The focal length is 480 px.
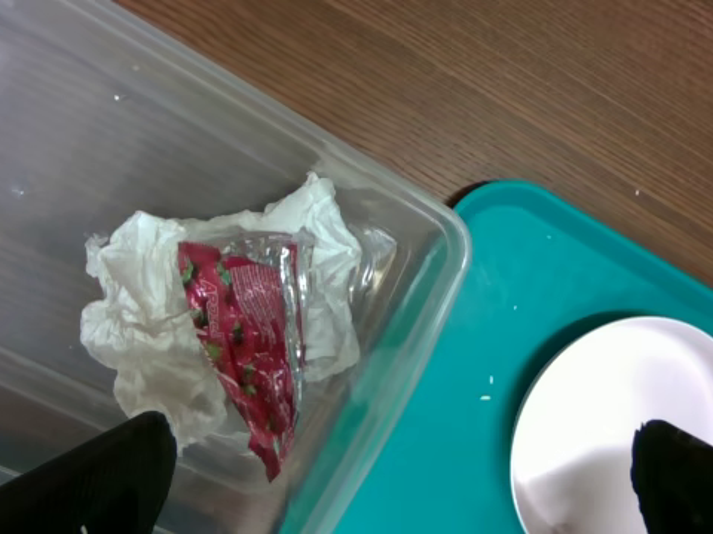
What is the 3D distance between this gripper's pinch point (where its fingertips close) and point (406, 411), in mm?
225

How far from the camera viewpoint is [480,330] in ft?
1.025

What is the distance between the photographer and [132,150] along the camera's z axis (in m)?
0.292

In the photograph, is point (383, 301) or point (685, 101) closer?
point (383, 301)

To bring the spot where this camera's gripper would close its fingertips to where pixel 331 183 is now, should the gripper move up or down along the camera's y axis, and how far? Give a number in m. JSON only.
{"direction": "up", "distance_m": 0.077}

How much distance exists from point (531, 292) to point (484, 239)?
0.049 meters

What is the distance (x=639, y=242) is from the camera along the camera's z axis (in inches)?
12.73

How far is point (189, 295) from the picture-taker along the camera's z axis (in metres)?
0.260

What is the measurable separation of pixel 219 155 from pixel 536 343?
23.6 cm

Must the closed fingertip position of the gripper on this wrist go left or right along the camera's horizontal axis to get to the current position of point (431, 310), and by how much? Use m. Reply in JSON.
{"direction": "right", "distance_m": 0.025}

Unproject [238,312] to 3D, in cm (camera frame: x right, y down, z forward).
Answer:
(-5.9, 2.3, 25.0)

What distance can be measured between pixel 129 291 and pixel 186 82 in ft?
0.415

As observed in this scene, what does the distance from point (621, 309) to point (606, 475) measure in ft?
0.388

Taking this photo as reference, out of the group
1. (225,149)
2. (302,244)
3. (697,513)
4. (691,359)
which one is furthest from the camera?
(691,359)

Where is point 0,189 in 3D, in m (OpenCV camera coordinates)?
(-0.197, -0.043, 0.288)

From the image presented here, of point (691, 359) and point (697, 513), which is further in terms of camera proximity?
point (691, 359)

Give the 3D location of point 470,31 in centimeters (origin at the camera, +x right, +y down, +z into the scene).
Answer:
(7.4, -15.4, 30.9)

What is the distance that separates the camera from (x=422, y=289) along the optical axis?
0.296 meters

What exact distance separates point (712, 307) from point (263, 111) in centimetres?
33.6

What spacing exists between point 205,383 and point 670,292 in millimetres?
315

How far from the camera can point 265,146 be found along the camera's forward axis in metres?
0.296

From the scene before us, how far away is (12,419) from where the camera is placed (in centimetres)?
29.3

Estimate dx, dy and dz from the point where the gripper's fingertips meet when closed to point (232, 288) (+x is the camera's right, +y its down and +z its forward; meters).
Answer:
(-0.069, -0.023, 0.151)

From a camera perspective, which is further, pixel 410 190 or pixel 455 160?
pixel 455 160

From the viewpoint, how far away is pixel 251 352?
254mm

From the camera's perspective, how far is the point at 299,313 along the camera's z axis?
0.259 m

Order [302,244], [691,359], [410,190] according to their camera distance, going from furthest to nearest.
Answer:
[691,359]
[302,244]
[410,190]
